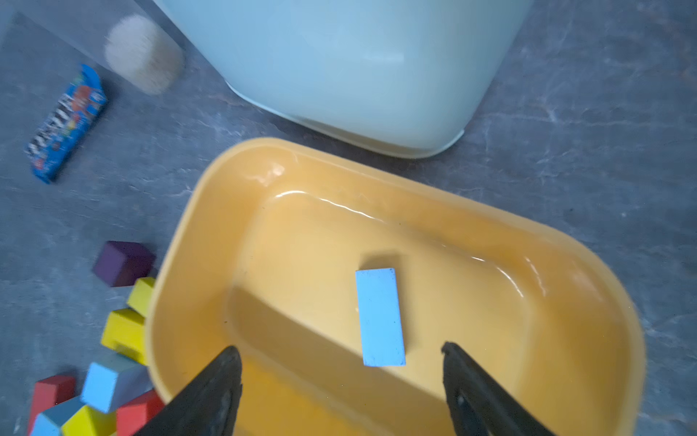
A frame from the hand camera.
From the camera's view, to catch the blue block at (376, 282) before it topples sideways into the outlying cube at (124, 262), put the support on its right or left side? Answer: Left.
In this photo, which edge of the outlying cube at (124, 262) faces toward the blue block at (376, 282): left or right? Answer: Right.
